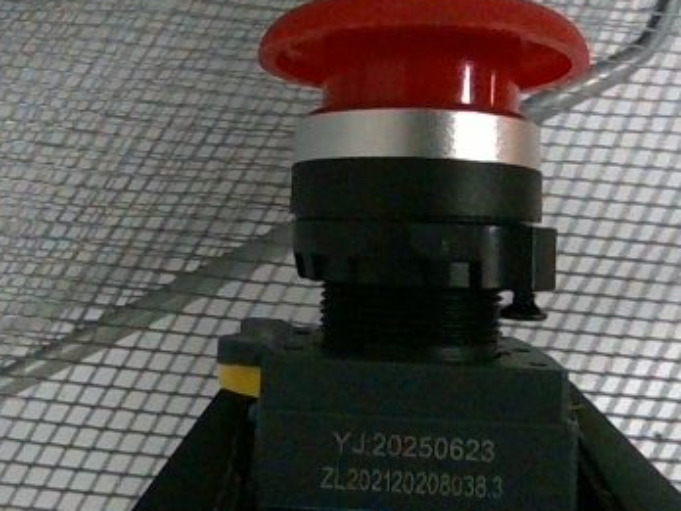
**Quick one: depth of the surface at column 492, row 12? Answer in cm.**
7.7 centimeters

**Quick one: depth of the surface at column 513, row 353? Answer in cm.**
8.4 centimeters

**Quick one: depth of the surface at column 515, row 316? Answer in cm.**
8.6 centimeters

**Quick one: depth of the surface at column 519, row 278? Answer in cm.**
8.2 centimeters

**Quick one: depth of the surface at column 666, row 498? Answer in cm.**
7.6 centimeters

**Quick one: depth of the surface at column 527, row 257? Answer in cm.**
8.3 centimeters

